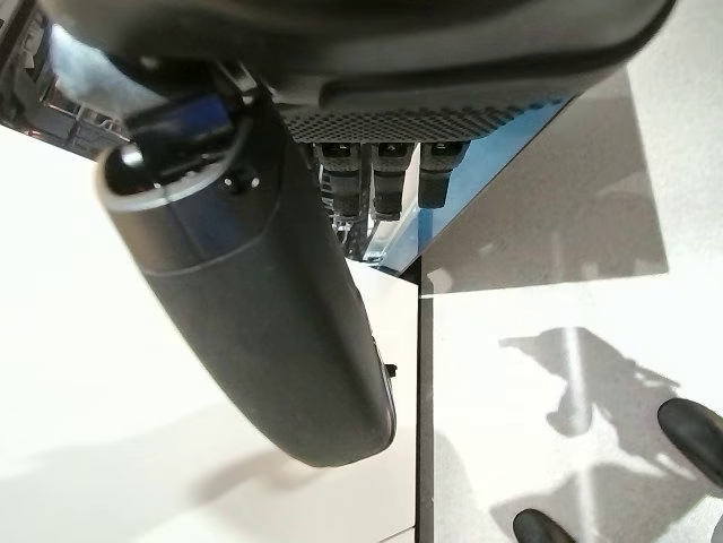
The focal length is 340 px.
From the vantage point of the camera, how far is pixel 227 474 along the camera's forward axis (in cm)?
38.2

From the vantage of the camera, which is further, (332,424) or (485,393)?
(485,393)

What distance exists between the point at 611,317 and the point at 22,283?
0.771m

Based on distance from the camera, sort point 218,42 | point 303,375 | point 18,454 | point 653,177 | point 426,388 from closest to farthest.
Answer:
point 218,42, point 303,375, point 18,454, point 653,177, point 426,388

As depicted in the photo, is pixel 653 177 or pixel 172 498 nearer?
pixel 172 498

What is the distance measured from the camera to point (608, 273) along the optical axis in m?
0.599

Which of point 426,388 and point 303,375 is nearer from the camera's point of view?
point 303,375

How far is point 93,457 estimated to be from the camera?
0.296 m

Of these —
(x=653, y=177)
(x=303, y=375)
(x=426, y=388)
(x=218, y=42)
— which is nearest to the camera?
(x=218, y=42)

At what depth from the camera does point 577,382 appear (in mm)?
602

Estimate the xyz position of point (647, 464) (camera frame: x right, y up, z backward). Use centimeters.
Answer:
(43.9, -27.7, -52.0)

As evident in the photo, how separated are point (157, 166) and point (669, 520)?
0.743m

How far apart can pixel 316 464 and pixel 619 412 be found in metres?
0.650

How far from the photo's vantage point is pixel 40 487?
0.264m

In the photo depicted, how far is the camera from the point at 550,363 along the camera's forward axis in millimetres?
634

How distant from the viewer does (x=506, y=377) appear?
0.682 m

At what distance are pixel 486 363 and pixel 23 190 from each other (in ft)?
2.421

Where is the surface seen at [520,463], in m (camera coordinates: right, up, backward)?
(0.297, -0.336, -0.640)

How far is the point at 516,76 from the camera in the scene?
52mm

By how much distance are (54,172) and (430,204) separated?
0.350m

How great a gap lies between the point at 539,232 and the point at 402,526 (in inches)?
23.99

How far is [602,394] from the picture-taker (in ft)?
1.889

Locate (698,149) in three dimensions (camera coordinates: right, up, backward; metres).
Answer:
(0.542, 0.214, -0.542)
